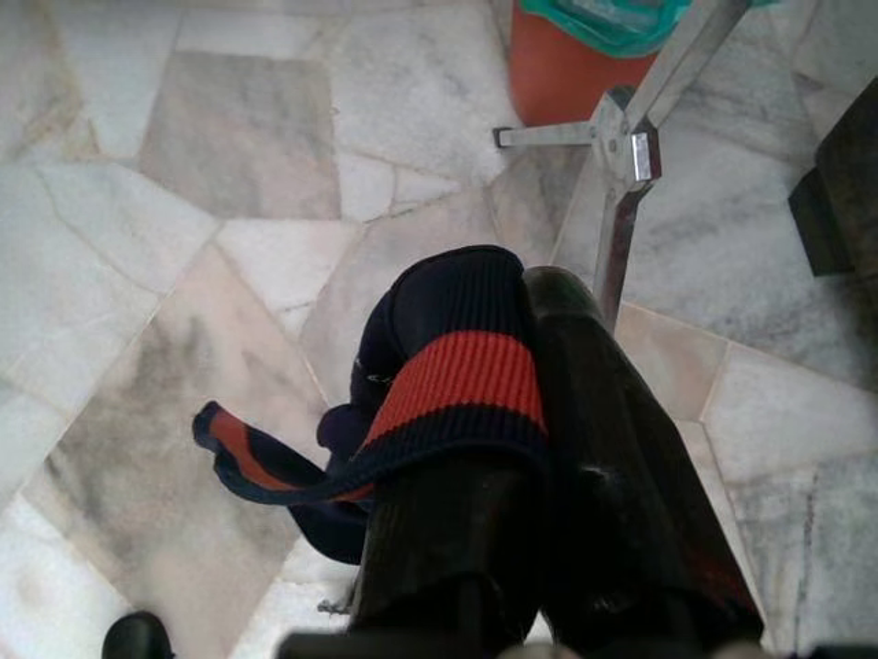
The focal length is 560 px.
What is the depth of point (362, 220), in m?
0.748
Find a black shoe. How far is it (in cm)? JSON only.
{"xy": [135, 637], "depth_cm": 60.2}
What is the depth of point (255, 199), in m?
0.751
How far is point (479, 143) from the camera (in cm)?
78.2
